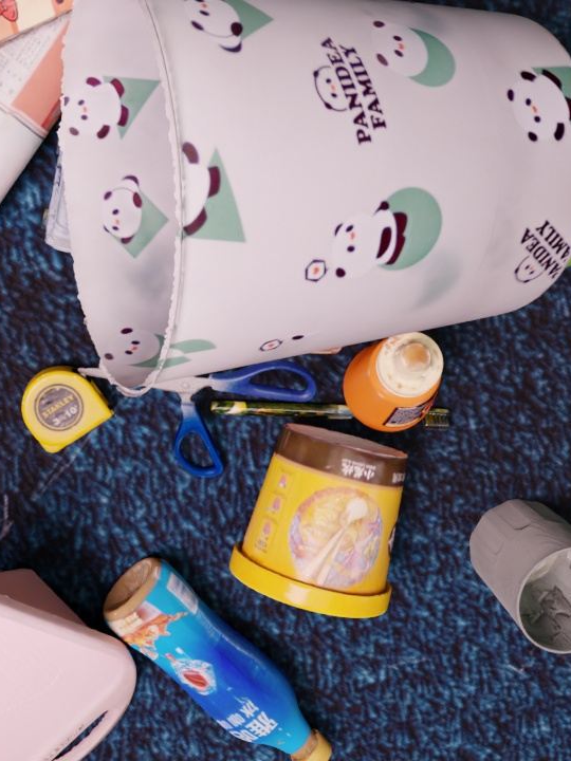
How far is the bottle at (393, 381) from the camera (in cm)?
66.0
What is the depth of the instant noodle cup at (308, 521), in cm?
70.6
